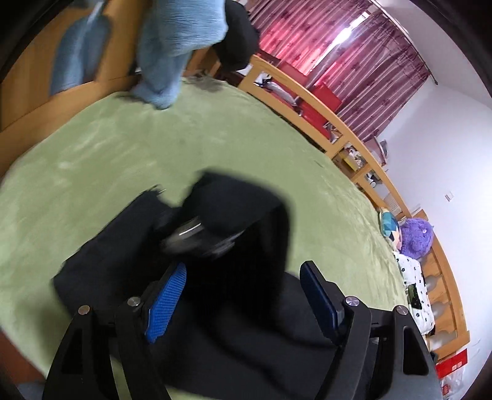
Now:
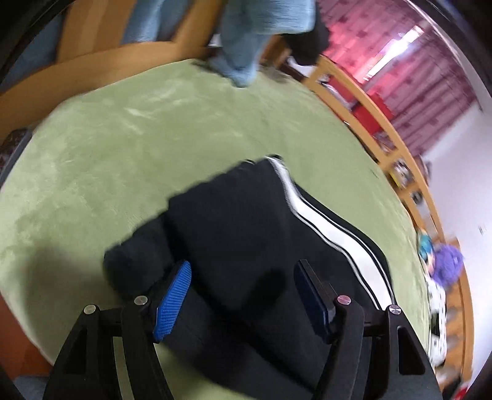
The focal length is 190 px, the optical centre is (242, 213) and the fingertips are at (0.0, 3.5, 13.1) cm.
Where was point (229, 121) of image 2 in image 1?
[143, 152]
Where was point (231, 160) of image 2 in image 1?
[141, 191]
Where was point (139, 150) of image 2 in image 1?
[67, 201]
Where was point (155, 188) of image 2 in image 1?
[80, 231]
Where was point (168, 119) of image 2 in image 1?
[89, 165]
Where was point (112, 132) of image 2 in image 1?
[47, 189]
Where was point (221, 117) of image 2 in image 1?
[136, 150]
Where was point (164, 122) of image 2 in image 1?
[85, 169]
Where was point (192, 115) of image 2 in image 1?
[109, 156]
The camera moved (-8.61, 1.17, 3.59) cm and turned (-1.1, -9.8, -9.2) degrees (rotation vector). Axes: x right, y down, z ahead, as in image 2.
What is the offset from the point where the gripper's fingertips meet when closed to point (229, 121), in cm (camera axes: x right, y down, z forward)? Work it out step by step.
Match in image 1: (143, 152)
Lens distortion: too large to triangulate
Depth ~ 29.0 cm
Right of the camera ~ -2.2 cm
Down from the camera ~ -15.4 cm
Offset = (right, down, depth) - fingertips = (-2.2, -15.4, 29.0) - (0.0, 3.5, 13.1) = (-2.2, -18.9, 15.9) cm
Would closing now pinch that exact spot? no
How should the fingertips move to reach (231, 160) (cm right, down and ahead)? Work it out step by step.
Match in image 1: (141, 191)
Lens distortion: too large to triangulate
Depth ~ 24.2 cm
Right of the camera ~ -1.5 cm
Down from the camera ~ -7.0 cm
Offset = (right, down, depth) - fingertips = (-1.5, -7.0, 24.2) - (0.0, 3.5, 13.1) = (-1.5, -10.5, 11.1) cm
Would closing now pinch that exact spot? no
